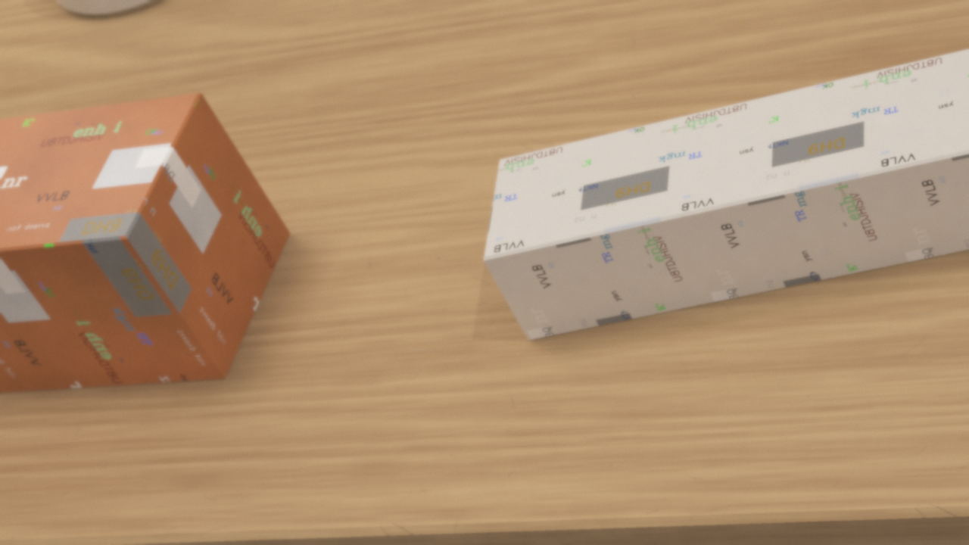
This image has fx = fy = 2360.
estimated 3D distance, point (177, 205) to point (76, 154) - 1.8 in
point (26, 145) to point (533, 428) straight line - 8.5 in
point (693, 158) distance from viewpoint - 28.1 in
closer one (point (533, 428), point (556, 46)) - point (533, 428)
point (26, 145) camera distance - 31.9 in
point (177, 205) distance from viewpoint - 30.5 in
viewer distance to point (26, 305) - 31.2 in
